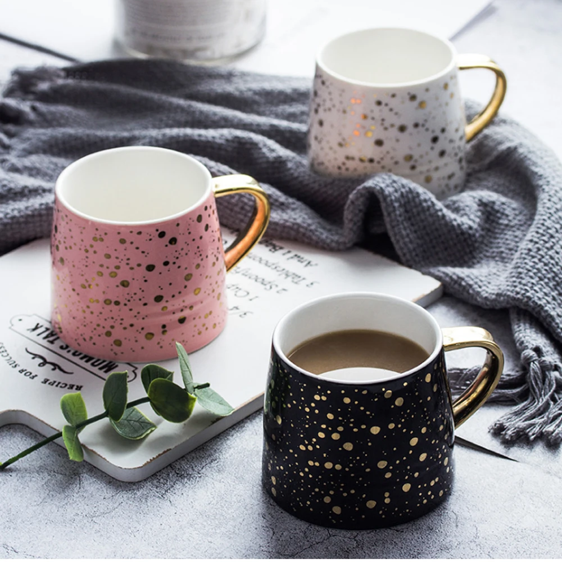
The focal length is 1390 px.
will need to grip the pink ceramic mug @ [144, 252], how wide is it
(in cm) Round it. Around 11 cm.
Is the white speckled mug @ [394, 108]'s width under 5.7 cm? No.
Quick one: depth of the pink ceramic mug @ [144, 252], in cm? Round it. Around 70 cm.
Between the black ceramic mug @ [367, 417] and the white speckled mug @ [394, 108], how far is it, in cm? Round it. Around 28 cm.
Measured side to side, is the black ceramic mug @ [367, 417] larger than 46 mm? Yes.
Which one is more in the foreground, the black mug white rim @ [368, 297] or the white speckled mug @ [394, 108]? The black mug white rim.
